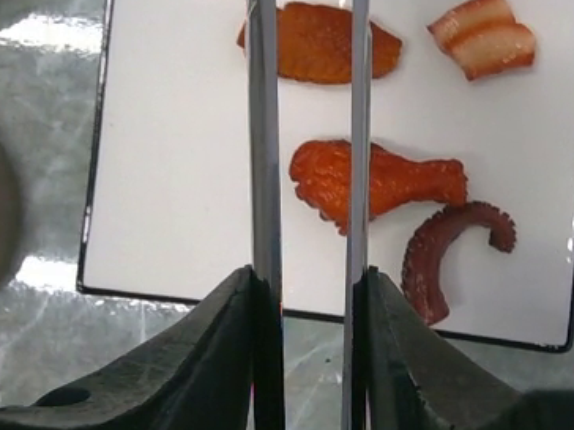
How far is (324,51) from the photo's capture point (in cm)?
25.5

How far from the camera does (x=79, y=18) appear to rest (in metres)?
0.283

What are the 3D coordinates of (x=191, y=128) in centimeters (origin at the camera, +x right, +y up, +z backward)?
(-4.1, 3.7, -27.0)

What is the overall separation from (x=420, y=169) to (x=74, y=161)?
0.156 meters

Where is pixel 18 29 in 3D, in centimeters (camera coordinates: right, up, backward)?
(-12.1, 8.4, -28.6)

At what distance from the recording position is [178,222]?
0.889 feet

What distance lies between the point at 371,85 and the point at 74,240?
152mm

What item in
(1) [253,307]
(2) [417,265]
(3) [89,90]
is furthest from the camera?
(3) [89,90]

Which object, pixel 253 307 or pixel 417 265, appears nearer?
pixel 253 307

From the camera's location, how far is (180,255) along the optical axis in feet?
0.889

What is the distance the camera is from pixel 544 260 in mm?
259

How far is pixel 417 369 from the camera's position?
8.6cm

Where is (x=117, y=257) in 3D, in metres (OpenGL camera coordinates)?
(-0.071, -0.018, -0.269)

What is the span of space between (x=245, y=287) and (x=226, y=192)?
0.142 m

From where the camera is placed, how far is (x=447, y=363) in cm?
8.9

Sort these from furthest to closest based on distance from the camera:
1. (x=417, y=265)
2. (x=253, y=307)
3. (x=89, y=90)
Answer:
(x=89, y=90) > (x=417, y=265) > (x=253, y=307)

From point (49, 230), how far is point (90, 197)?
0.038 m

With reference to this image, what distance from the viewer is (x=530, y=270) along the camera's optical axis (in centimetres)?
26.0

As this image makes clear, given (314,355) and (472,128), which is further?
(314,355)

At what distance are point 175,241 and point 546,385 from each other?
0.600 ft

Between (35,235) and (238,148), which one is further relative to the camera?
(35,235)

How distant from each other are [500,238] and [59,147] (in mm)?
201

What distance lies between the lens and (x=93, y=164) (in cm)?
27.0
